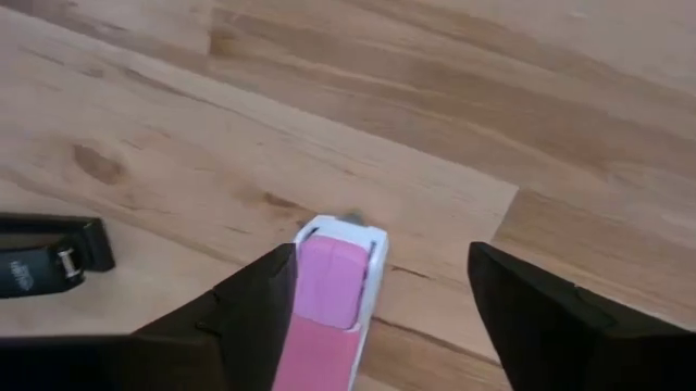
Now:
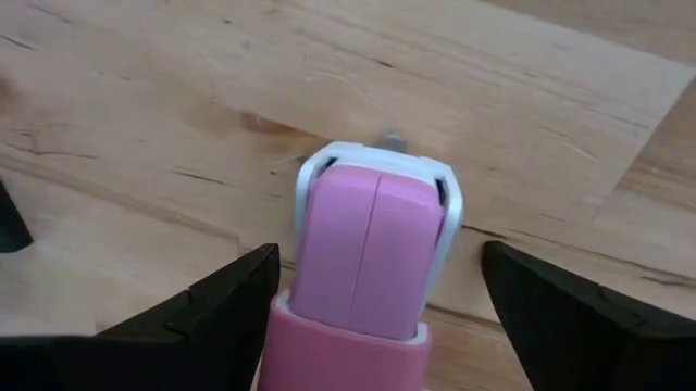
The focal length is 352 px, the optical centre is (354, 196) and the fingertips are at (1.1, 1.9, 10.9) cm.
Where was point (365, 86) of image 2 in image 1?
[338, 183]
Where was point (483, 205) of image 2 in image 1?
[411, 256]
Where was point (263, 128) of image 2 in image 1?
[278, 203]
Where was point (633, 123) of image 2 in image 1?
[491, 213]
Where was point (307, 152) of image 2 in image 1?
[303, 219]
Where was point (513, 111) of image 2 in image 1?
[424, 202]
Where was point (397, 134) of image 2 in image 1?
[358, 210]
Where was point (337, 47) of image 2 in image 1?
[321, 161]
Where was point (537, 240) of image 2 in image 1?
[445, 279]
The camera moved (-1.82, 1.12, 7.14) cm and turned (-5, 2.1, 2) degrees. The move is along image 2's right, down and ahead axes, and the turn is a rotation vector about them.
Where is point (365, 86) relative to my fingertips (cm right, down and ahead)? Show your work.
In image 1: (338, 183)
Lens distortion: small
Corrected for the turn = (338, 183) rotated by (5, -2.1, -2) degrees = (324, 153)
Parallax in y = 153 − 86 = 67 px
Pixels from centre = 153 − 196 = -43 px
Depth = (focal length × move down − pixels from centre × move ahead) / parallax = (352 × 1.12 − (-43) × 7.14) / 67 = (394.24 − (-307.02)) / 67 = 701.26 / 67 = 10.5 cm
Right of the camera = (x − centre x) × depth / focal length = (365 − 354) × 10.5 / 352 = 0.3 cm
Down from the camera = (y − centre y) × depth / focal length = (86 − 196) × 10.5 / 352 = -3.3 cm
Offset = (right, down, depth) − fingertips = (0.3, -3.3, 10.5) − (1.1, 1.9, 10.9) = (-0.8, -5.2, -0.4) cm
Would the fingertips close on that exact spot? no
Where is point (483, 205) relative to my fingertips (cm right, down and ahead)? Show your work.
In image 1: (411, 256)
Lens distortion: small
Corrected for the turn = (411, 256) rotated by (5, -2.1, -2) degrees = (399, 223)
Parallax in x = 399 − 483 = -84 px
Pixels from centre = 399 − 354 = 45 px
Depth = (focal length × move right − pixels from centre × move ahead) / parallax = (352 × (-1.82) − 45 × 7.14) / (-84) = (-640.64 − 321.3) / (-84) = -961.94 / (-84) = 11.5 cm
Right of the camera = (x − centre x) × depth / focal length = (483 − 354) × 11.5 / 352 = 4.2 cm
Down from the camera = (y − centre y) × depth / focal length = (205 − 196) × 11.5 / 352 = 0.3 cm
Offset = (right, down, depth) − fingertips = (4.2, 0.3, 11.5) − (1.1, 1.9, 10.9) = (3.1, -1.6, 0.6) cm
Would the fingertips close on that exact spot? maybe
